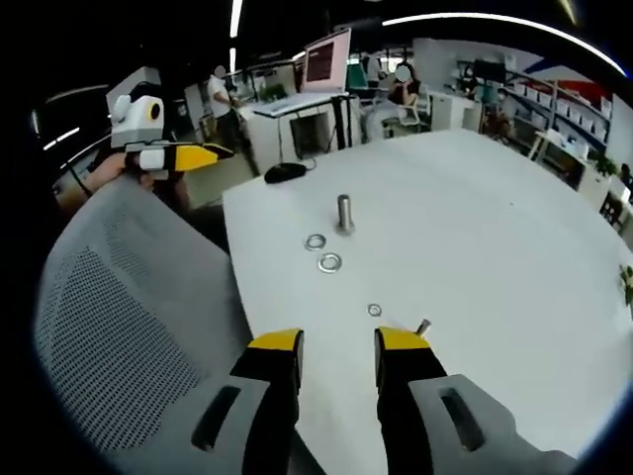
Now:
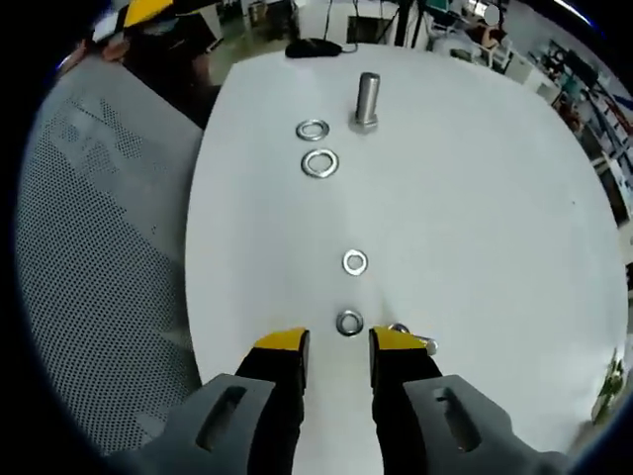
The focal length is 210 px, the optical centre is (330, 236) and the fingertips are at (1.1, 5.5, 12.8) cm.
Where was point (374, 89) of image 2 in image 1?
[347, 205]
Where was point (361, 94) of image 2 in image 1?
[340, 212]
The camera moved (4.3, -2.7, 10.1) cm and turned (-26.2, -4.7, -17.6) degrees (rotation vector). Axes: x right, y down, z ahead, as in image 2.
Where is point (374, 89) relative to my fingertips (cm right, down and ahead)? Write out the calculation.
Match in image 1: (347, 205)
Lens distortion: too large to triangulate
Estimated depth: about 15.5 cm
Right of the camera: about 4.0 cm
Down from the camera: about -13.5 cm
Offset = (right, down, depth) - fingertips = (4.0, -13.5, 15.5) - (1.1, 5.5, 12.8) = (2.9, -19.0, 2.7) cm
Is that point where the fingertips would close? no
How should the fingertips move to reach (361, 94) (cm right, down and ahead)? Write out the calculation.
Match in image 1: (340, 212)
Lens distortion: too large to triangulate
Estimated depth: about 16.5 cm
Right of the camera: about 3.0 cm
Down from the camera: about -13.6 cm
Offset = (right, down, depth) - fingertips = (3.0, -13.6, 16.5) - (1.1, 5.5, 12.8) = (1.9, -19.1, 3.7) cm
Is that point where the fingertips would close? no
